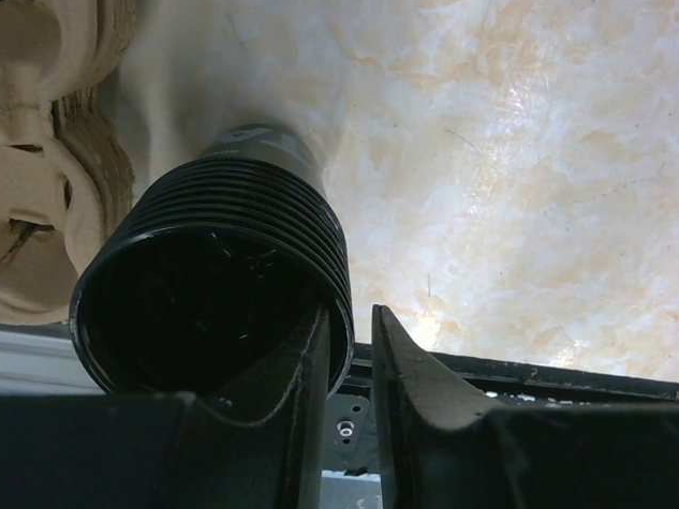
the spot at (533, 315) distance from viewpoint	336 millimetres
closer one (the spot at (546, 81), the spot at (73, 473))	the spot at (73, 473)
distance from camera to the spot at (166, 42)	234 millimetres
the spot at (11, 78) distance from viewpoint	171 millimetres
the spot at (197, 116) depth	254 millimetres
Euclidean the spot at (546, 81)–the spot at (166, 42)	201 millimetres
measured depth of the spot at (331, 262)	150 millimetres
